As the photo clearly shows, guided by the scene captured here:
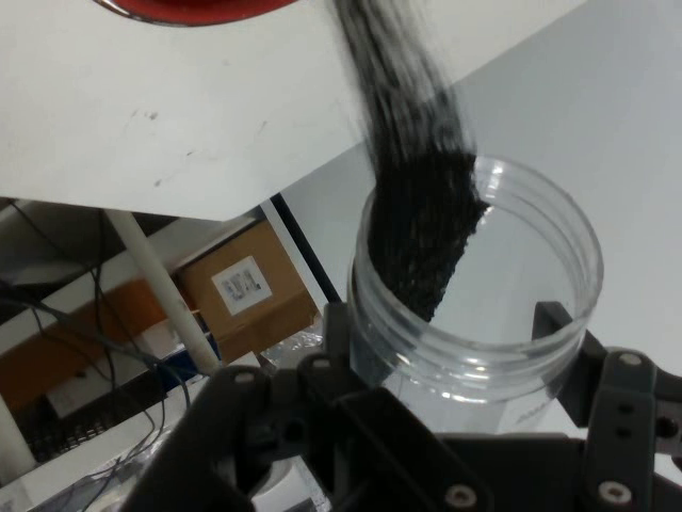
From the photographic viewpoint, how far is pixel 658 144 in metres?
0.970

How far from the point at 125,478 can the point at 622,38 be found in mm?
1490

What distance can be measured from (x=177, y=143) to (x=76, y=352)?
0.870 meters

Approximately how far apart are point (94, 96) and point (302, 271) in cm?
77.8

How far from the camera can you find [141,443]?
806mm

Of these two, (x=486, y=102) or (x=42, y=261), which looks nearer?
(x=486, y=102)

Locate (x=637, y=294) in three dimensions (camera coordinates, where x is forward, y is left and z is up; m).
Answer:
(1.007, -0.458, -0.061)

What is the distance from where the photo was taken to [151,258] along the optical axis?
1145 mm

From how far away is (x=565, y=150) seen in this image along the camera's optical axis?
1013mm

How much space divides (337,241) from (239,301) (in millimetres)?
306

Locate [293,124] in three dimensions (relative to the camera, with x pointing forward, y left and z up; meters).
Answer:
(0.590, 0.044, 0.120)

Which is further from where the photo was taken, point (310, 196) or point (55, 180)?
point (310, 196)

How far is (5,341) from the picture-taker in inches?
47.15

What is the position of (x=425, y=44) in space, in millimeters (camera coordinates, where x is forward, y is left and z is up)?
(582, -75, 190)

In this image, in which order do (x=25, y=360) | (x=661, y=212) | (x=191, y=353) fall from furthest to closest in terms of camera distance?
(x=25, y=360)
(x=191, y=353)
(x=661, y=212)

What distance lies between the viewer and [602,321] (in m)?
1.029

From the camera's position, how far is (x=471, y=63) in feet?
2.385

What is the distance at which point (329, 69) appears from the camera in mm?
513

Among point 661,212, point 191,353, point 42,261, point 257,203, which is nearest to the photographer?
point 257,203

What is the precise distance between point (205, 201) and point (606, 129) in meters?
0.648

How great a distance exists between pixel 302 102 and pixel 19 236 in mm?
1033

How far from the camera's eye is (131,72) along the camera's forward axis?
0.356 metres
